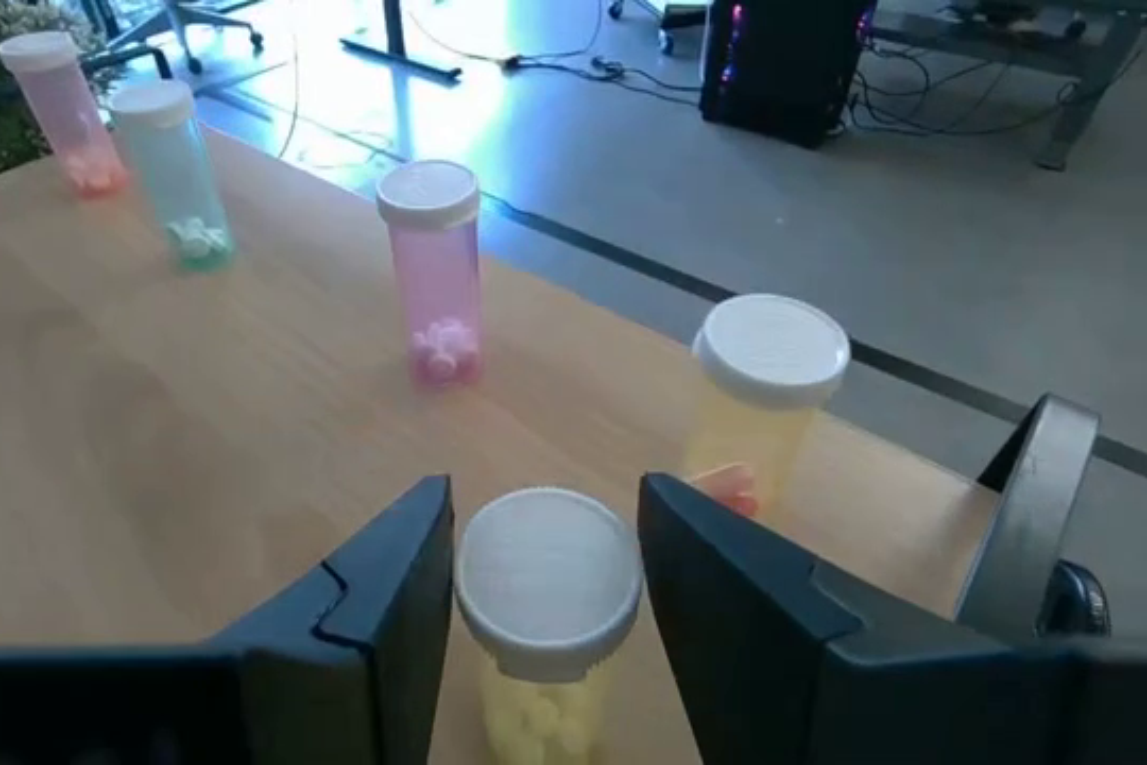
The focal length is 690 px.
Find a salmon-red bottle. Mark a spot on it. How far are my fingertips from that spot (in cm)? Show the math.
Where the fingertips would meet: at (559, 500), depth ≈ 10.9 cm
Salmon-red bottle: at (66, 111), depth ≈ 27.6 cm
Ahead = object depth − fingertip depth = 27.6 − 10.9 = 16.7 cm
Right of the fingertips ≈ -18.3 cm
Down from the fingertips ≈ -12.8 cm
Total distance = √(ahead² + right² + down²) = √(16.7² + (-18.3)² + (-12.8)²) = 27.9 cm
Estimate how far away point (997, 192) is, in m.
2.153
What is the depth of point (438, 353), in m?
0.203
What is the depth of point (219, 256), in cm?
25.8
